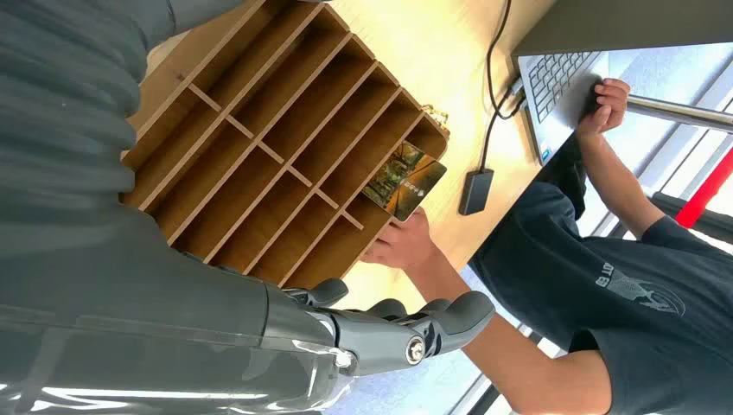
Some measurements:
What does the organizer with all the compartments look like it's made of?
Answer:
It looks like it's made of wood.
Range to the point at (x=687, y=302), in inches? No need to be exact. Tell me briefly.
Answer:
The depth is 23 inches.
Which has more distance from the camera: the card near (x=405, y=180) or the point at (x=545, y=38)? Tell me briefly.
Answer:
The point at (x=545, y=38), by depth.
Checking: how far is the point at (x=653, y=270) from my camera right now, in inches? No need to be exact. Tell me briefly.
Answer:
The point at (x=653, y=270) sits about 25 inches away.
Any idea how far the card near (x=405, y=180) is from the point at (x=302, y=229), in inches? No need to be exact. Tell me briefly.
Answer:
About 4 inches, straight-line.
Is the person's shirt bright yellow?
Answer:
No, it's dark.
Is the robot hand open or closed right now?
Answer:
It looks open, with its fingers extended and nothing held.
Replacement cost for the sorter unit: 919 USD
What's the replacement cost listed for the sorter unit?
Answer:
919 USD
